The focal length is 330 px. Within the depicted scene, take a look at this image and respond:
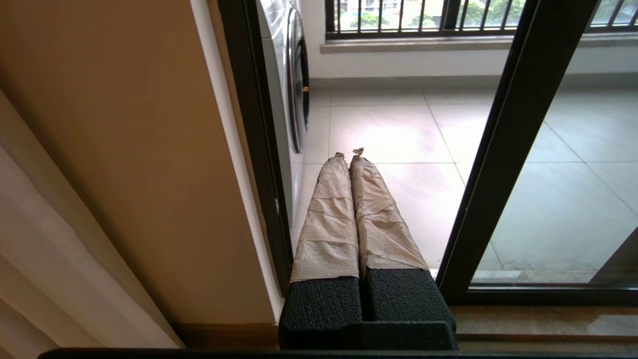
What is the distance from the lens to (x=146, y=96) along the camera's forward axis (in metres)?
0.534

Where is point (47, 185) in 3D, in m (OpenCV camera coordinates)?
(-0.516, 0.003, 0.608)

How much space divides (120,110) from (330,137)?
4.458 feet

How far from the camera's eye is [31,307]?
0.624 m

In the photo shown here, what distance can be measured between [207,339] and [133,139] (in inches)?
28.51

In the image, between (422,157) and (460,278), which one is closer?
(460,278)

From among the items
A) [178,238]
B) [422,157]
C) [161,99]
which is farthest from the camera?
[422,157]

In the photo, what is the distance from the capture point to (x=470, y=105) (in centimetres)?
196.6

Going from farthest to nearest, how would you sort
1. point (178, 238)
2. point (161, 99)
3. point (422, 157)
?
point (422, 157), point (178, 238), point (161, 99)

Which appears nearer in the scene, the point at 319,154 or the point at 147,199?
the point at 147,199

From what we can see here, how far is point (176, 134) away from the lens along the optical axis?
1.885 feet

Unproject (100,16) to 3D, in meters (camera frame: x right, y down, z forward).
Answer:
(-0.314, -0.242, 0.460)

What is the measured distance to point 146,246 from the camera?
0.804 meters

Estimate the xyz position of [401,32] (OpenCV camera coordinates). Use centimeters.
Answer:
(58.9, -109.0, 230.6)

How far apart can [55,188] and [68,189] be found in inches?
0.95

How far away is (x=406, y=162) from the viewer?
5.373 ft

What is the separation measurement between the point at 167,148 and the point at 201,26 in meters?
0.235

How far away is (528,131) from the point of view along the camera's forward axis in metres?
0.609

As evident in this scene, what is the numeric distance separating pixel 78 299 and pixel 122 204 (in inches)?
8.61

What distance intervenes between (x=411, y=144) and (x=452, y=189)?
38.9cm

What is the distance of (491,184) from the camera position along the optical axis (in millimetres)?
696

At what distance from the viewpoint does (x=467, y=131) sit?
5.877ft

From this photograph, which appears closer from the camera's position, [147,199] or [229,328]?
[147,199]
